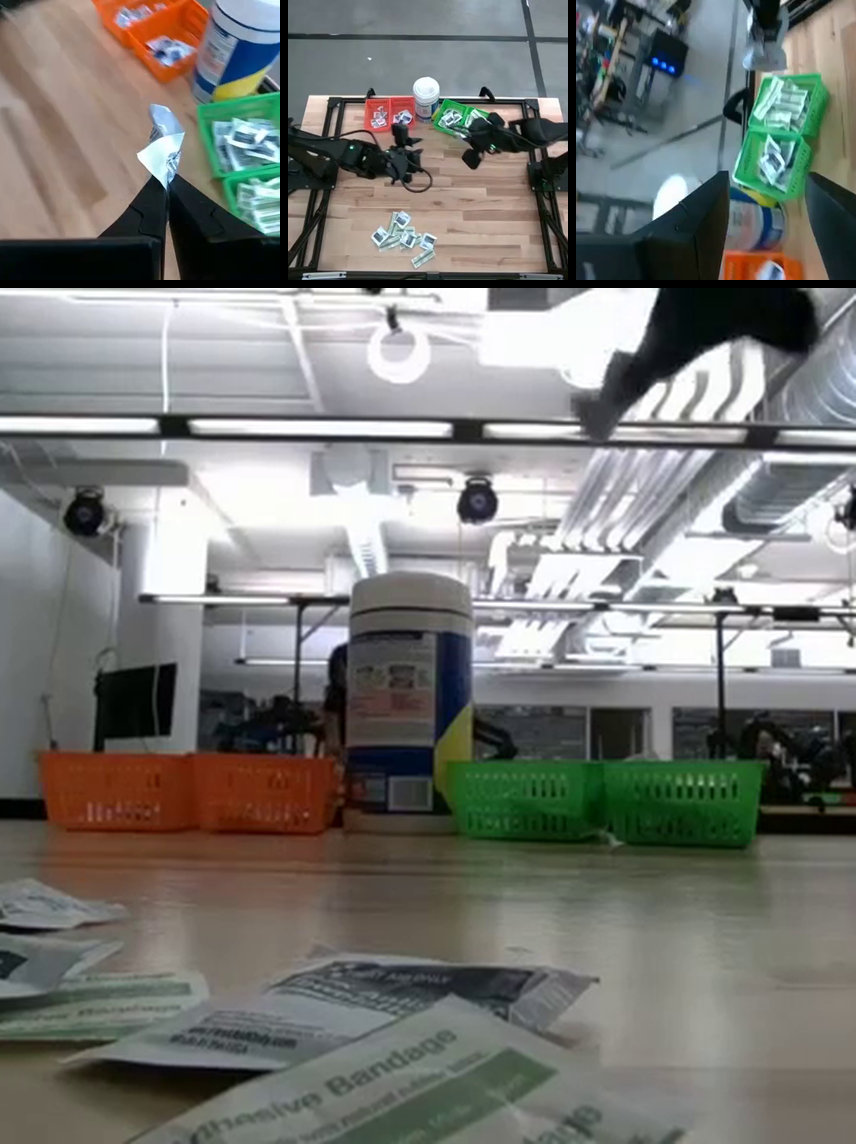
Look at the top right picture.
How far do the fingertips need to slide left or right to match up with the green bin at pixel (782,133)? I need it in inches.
Around 1.9 in right.

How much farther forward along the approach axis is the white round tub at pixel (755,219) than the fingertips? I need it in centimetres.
About 24.0 cm.

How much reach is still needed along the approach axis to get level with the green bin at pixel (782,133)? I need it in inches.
About 13.1 in along the axis.

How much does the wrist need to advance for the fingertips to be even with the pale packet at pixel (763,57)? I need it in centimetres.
Around 12.5 cm to go.

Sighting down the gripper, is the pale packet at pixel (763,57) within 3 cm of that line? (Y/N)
N.

